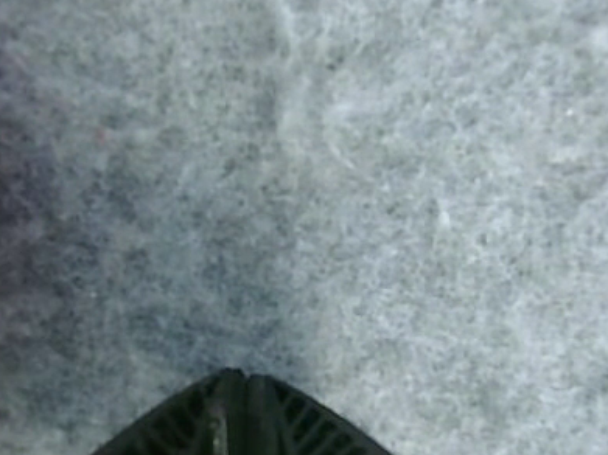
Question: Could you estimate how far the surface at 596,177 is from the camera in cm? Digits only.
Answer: 11.7

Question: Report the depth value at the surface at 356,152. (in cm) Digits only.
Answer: 11.9

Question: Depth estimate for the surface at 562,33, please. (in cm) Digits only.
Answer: 11.6

